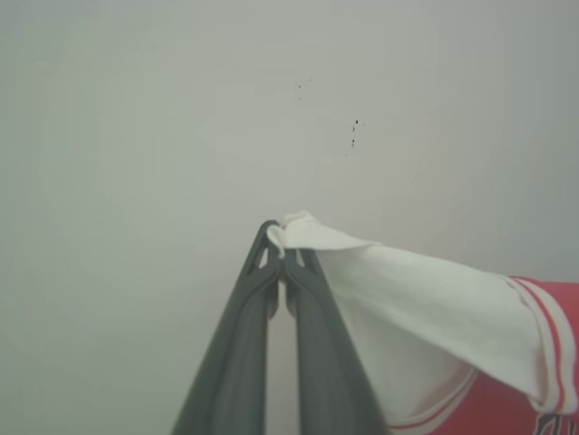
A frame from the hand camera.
The image puts the pale wall seen at <88, 150> at a depth of 13.5in.
The image puts the spot at pixel <438, 200> at a depth of 17.6in.
The image puts the spot at pixel <467, 139> at a depth of 17.3in.
The image puts the spot at pixel <63, 358> at a depth of 15.4in.
The image puts the spot at pixel <120, 252> at a depth of 14.7in.
